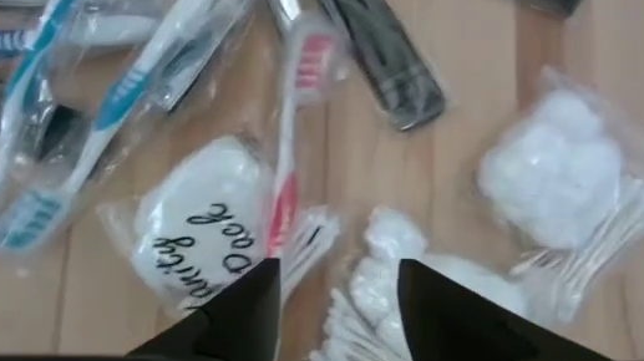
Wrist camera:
> Lateral offset, tool tip to the blue-bristled toothbrush @ (36,214)? Reply in plain English.
The lateral move that lines the hand up with the blue-bristled toothbrush @ (36,214) is 13.0 centimeters to the left.
> How much does the wrist need to advance for the fingertips to be even with the blue-bristled toothbrush @ (36,214)? Reply in plain English.
The forward offset of the blue-bristled toothbrush @ (36,214) from the gripper's fingertips along the gripper's pointing direction is 7.2 centimeters.
